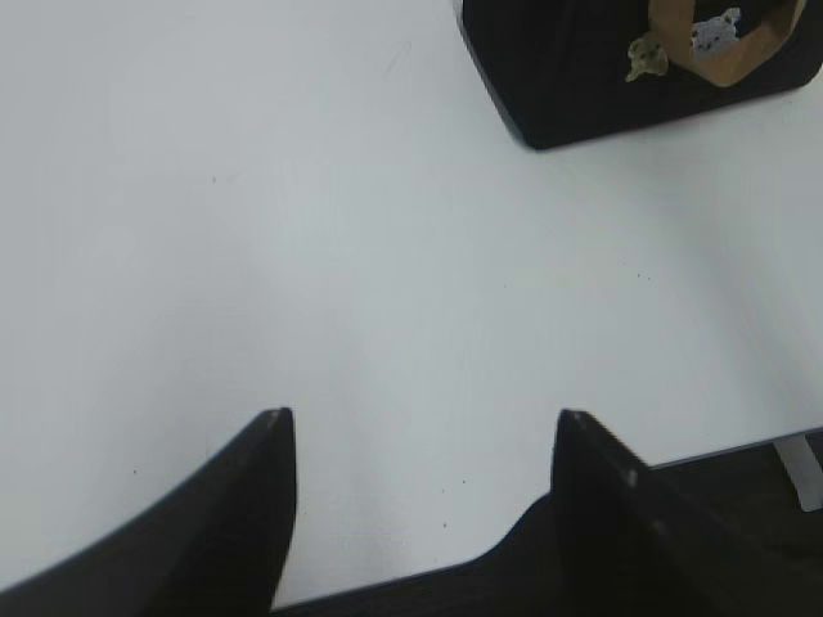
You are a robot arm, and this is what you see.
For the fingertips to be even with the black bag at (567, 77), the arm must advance 34.3 cm.
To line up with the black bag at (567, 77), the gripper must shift right.
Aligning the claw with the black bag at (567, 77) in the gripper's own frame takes 9.9 cm to the right and 5.1 cm up.
